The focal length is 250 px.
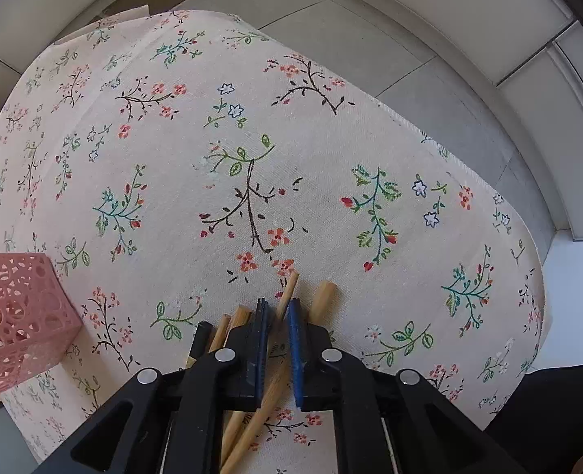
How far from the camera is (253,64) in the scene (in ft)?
0.424

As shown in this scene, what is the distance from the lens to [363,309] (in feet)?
0.405

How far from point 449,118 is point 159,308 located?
57.2 centimetres

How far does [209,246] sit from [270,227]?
0.108 feet

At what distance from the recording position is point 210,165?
126mm

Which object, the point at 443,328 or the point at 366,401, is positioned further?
the point at 443,328

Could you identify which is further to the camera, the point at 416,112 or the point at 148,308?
the point at 416,112

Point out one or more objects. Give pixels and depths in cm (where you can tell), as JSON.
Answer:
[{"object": "pink perforated holder", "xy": [8, 318]}, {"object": "floral tablecloth", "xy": [239, 163], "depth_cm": 12.6}]

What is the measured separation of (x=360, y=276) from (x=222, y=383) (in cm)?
8.5

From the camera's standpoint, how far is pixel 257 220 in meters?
0.125

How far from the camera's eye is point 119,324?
4.75 inches

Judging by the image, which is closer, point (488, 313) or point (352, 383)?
point (352, 383)

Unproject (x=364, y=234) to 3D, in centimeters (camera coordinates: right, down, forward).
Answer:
(3.8, -0.1, 12.5)

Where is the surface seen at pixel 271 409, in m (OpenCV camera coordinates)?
(-0.010, 0.098, 0.118)

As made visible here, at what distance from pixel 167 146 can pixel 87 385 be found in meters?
0.187

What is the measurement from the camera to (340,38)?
1.349 ft

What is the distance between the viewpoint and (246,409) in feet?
0.207

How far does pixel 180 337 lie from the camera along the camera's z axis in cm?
12.1
